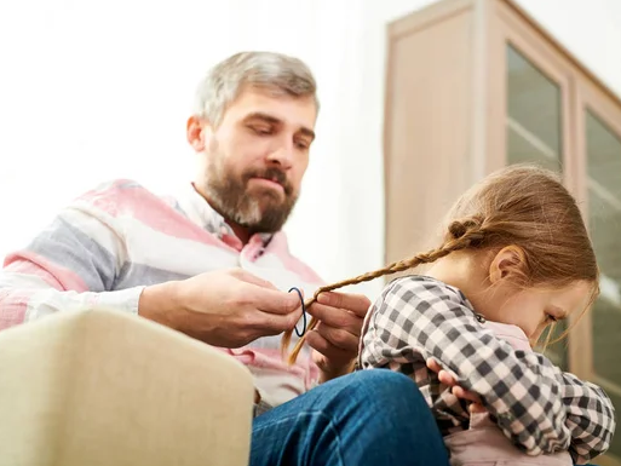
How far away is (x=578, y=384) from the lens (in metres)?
1.05

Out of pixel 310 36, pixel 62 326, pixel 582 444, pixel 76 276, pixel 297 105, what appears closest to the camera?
pixel 62 326

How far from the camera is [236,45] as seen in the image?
2122 mm

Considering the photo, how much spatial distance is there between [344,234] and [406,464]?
1500 millimetres

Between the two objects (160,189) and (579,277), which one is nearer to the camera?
(579,277)

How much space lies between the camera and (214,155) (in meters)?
1.66

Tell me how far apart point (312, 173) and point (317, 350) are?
1.02 m

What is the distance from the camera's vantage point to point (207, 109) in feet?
5.66

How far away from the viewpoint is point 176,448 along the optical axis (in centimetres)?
75

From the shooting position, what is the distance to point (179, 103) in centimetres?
196

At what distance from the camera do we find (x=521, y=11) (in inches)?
104

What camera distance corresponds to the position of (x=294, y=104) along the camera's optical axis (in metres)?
1.68

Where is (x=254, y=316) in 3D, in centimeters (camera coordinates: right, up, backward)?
(-7, -11, -110)

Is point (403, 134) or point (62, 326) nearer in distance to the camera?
point (62, 326)

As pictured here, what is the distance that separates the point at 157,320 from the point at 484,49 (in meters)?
1.67

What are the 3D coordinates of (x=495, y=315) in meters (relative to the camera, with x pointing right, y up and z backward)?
(0.24, -0.11, -1.11)

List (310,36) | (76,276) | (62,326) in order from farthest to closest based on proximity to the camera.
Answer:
(310,36) → (76,276) → (62,326)

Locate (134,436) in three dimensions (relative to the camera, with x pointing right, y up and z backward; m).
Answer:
(-0.15, -0.17, -0.72)

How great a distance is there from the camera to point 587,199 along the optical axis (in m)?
2.91

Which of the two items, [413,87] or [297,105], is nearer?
[297,105]

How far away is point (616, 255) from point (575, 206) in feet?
6.57

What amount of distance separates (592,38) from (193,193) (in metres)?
2.58

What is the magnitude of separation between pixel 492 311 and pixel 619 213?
2217mm
